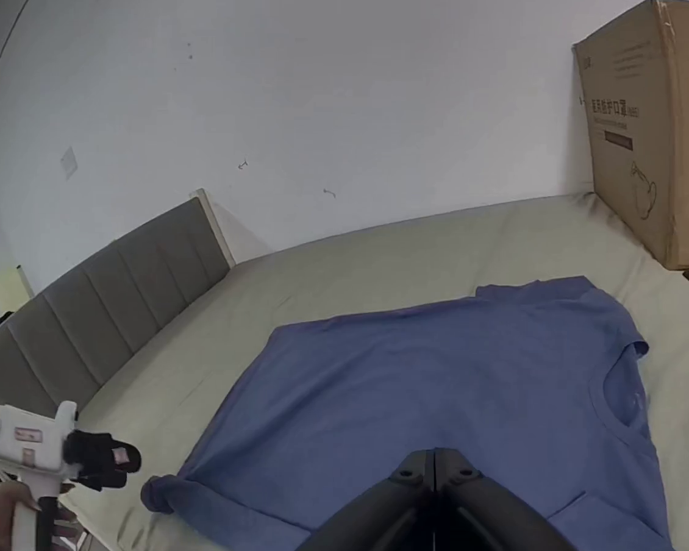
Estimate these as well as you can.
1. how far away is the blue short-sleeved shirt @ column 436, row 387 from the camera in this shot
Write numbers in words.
Forty-one centimetres.
